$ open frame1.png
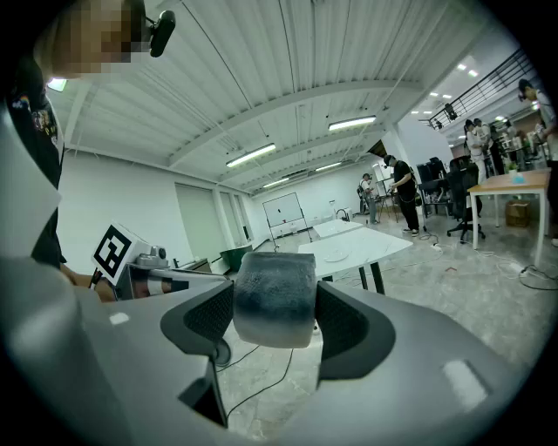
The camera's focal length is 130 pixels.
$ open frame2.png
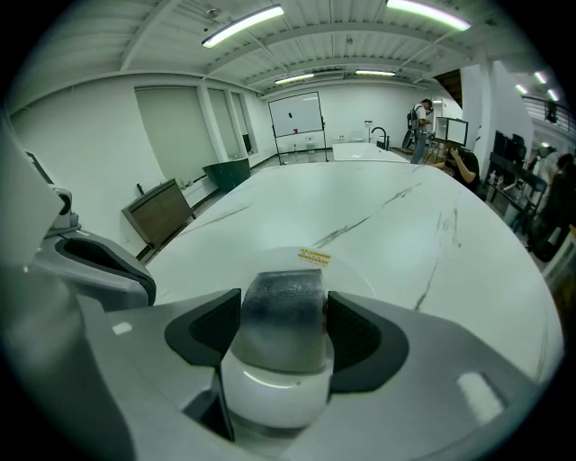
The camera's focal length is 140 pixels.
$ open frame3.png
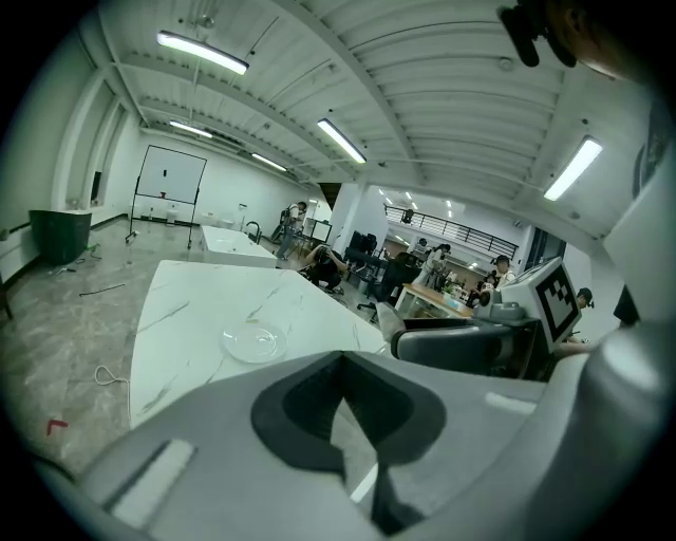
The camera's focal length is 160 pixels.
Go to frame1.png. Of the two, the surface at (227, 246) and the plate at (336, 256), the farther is the surface at (227, 246).
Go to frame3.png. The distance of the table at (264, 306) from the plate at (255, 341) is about 0.2m.
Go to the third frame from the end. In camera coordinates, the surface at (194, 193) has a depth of 3.2m.
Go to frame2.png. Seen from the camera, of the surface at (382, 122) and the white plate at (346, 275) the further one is the surface at (382, 122).
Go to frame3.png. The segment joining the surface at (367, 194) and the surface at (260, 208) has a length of 3.6m.
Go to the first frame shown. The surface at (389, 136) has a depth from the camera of 2.9m.
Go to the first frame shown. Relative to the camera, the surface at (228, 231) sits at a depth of 4.1m.
